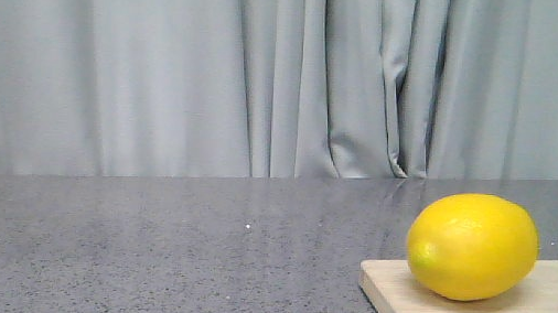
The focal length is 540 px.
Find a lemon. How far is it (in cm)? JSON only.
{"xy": [473, 241], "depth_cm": 30.6}
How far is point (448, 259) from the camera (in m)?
0.309
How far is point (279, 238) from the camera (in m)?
0.495
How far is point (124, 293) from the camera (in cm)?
38.3
